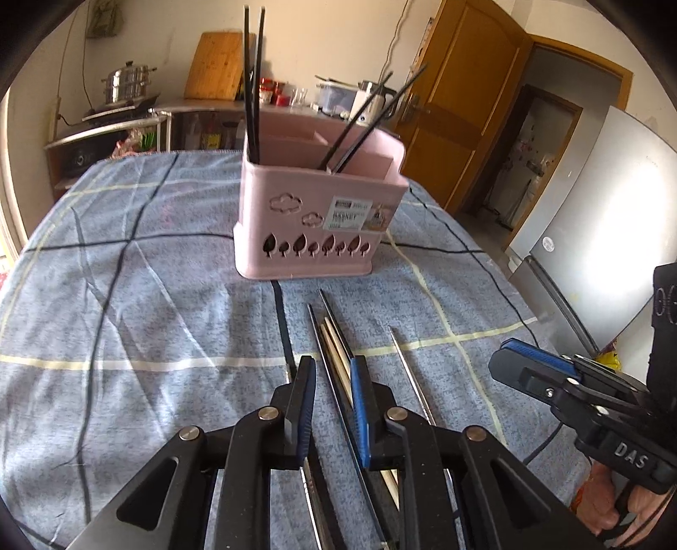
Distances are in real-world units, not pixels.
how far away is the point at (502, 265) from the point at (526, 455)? Approximately 257.3 cm
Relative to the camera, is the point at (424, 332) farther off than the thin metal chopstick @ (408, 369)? Yes
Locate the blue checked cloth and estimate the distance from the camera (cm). (127, 305), 17.0 cm
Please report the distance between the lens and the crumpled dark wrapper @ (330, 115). Crumpled dark wrapper not found
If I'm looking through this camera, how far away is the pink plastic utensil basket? Approximately 22.0 cm
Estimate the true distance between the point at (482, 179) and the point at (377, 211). Approximately 321.6 cm
